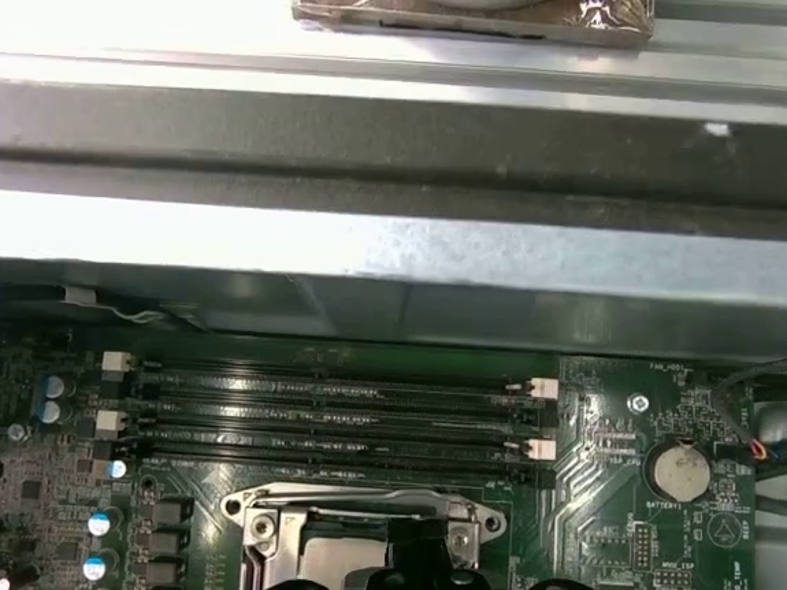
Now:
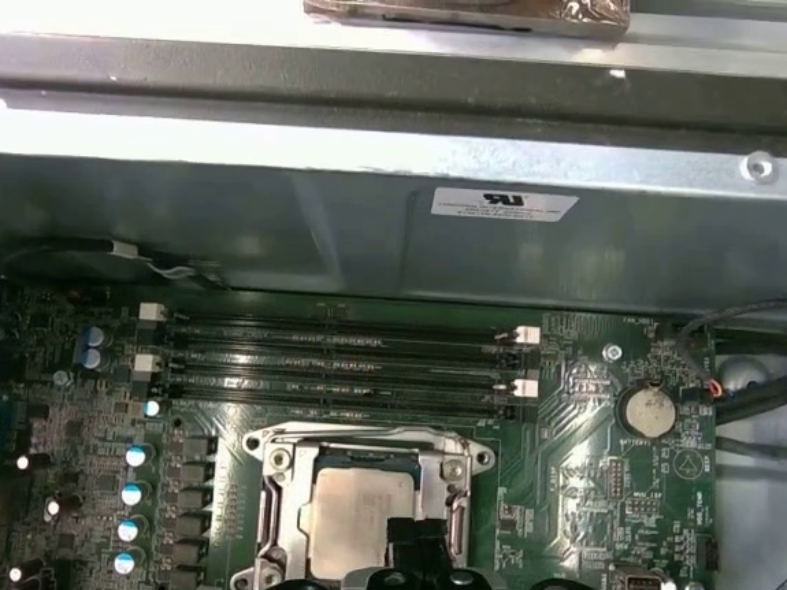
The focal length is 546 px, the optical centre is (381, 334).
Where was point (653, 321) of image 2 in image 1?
[684, 367]
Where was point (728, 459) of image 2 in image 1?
[768, 520]
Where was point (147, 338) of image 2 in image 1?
[111, 391]
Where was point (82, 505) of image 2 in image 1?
[39, 578]
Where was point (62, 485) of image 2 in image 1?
[17, 554]
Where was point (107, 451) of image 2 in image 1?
[69, 515]
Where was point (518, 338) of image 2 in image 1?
[532, 391]
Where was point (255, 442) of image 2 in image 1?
[235, 506]
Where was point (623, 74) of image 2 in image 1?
[726, 131]
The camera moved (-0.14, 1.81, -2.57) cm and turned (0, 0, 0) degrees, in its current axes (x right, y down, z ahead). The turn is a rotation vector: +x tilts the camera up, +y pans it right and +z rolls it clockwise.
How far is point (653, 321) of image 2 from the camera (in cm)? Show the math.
Same point in image 1: (684, 367)
Lens distortion: small
With the camera's turn undone = (684, 367) rotated by (0, 0, 0) degrees = (684, 367)
Parallax in y = 367 - 321 = 46 px
Pixels from centre = 367 - 334 = 33 px
Depth = (focal length * move down - pixels from centre * move ahead) / parallax = (546 * 1.81 - 33 * (-2.57)) / 46 = (988.26 - (-84.81)) / 46 = 1073.07 / 46 = 23.3 cm
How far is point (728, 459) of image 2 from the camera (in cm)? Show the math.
Same point in image 1: (768, 520)
Lens distortion: small
With the camera's turn undone = (768, 520) rotated by (0, 0, 0) degrees = (768, 520)
Parallax in y = 520 - 459 = 61 px
Pixels from centre = 520 - 334 = 186 px
Depth = (focal length * move down - pixels from centre * move ahead) / parallax = (546 * 1.81 - 186 * (-2.57)) / 61 = (988.26 - (-478.02)) / 61 = 1466.28 / 61 = 24.0 cm
